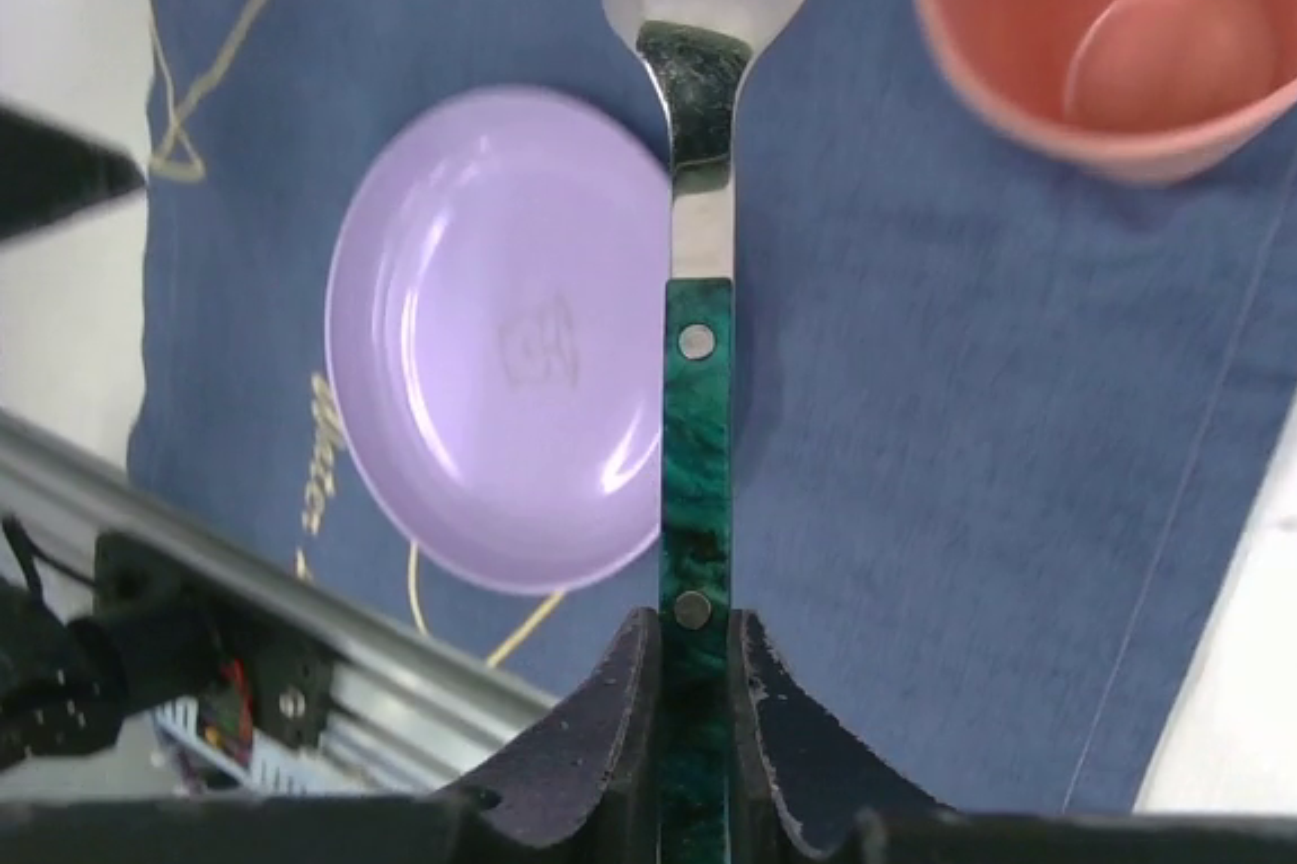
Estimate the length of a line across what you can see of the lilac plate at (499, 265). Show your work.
Physical span ≈ 20.1 cm
Edges: (486, 586), (504, 88)
Span in the image = √((504 − 486)² + (586 − 88)²) = 498 px
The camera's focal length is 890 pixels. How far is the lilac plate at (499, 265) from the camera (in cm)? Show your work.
Distance = focal length × physical span / span in the image = 890 × 20.1 / 498 = 35.9 cm
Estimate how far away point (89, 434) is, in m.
0.539
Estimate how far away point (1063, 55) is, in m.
0.272
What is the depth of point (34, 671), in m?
0.402
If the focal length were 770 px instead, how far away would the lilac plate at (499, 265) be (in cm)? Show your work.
Distance = focal length × physical span / span in the image = 770 × 20.1 / 498 = 31.1 cm
